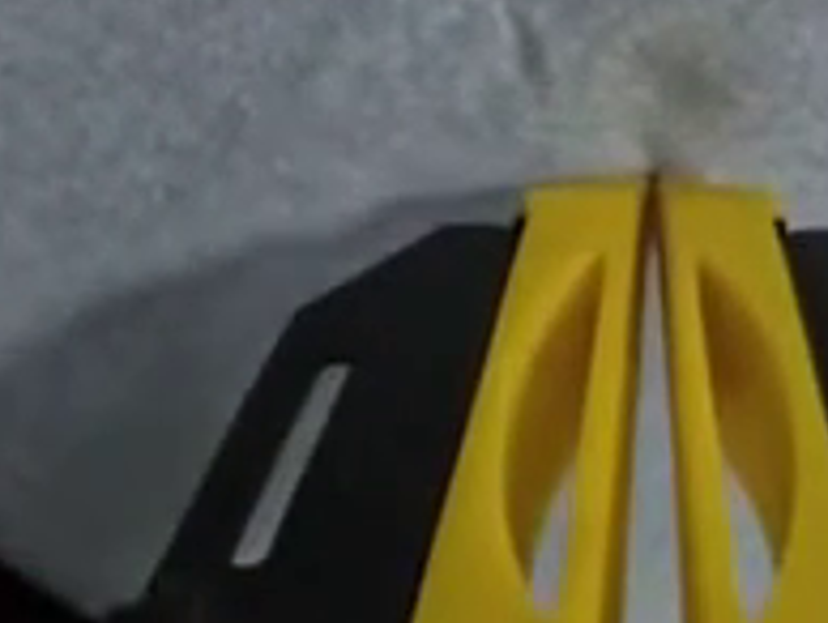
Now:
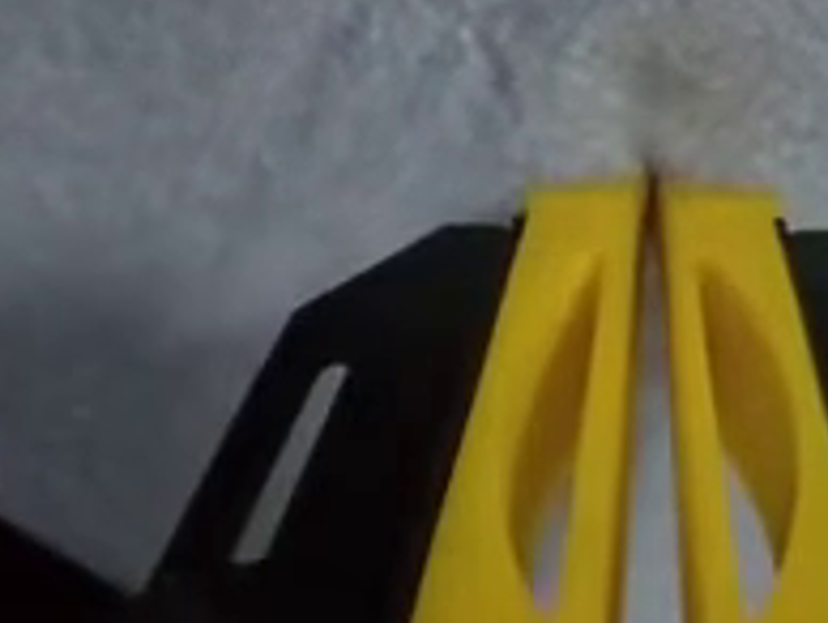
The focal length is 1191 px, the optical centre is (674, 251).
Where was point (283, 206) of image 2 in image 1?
[251, 157]
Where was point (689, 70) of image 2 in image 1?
[724, 82]
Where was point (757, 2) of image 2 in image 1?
[801, 25]
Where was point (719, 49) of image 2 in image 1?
[753, 63]
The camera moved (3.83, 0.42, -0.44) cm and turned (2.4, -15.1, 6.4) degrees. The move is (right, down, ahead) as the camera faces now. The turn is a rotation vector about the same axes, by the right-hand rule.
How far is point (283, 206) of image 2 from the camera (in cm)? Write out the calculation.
In image 1: (251, 157)
Lens distortion: too large to triangulate
Depth by eye ≈ 15.5 cm
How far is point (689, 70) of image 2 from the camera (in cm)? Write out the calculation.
In image 1: (724, 82)
Lens distortion: small
Without the rotation = (724, 82) rotated by (-2.4, 15.1, -6.4) degrees = (1030, 104)
Parallax in x = 1030 − 689 = 341 px
Pixels from centre = 1030 − 674 = 356 px
Depth = (focal length × move right − pixels from centre × move ahead) / parallax = (1191 × 3.83 − 356 × (-0.44)) / 341 = (4561.53 − (-156.64)) / 341 = 4718.17 / 341 = 13.8 cm
